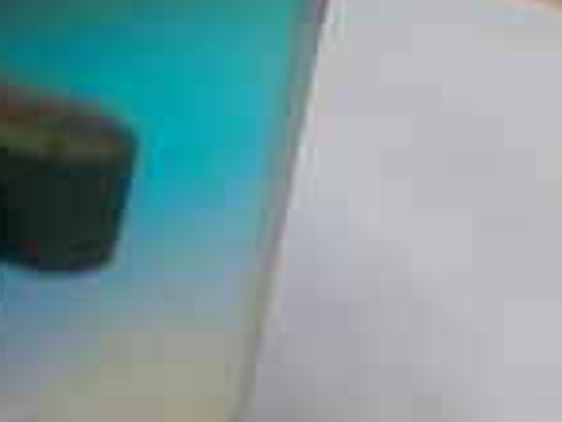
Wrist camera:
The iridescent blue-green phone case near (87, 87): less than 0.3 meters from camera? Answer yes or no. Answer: Yes
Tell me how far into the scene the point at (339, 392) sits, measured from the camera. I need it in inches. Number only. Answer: 11.1
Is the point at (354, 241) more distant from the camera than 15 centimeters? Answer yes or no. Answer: Yes
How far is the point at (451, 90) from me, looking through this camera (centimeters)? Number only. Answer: 41.8
